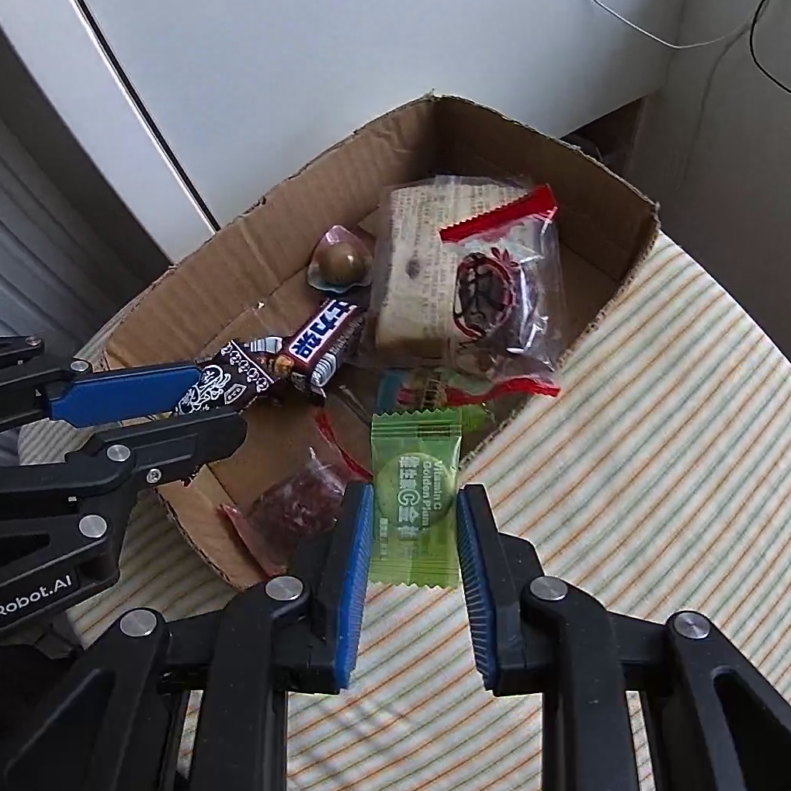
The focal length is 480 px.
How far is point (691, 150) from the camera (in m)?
0.543
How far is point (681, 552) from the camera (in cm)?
19.7
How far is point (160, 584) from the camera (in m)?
0.217
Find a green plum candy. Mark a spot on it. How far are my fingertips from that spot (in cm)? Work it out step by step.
Where the fingertips would meet: pixel (411, 509), depth ≈ 12.9 cm
Green plum candy: pixel (416, 500), depth ≈ 12.1 cm
Ahead = object depth − fingertip depth = 12.1 − 12.9 = -0.8 cm
Right of the fingertips ≈ 0.1 cm
Down from the fingertips ≈ -0.5 cm
Distance = √(ahead² + right² + down²) = √((-0.8)² + 0.1² + (-0.5)²) = 0.9 cm
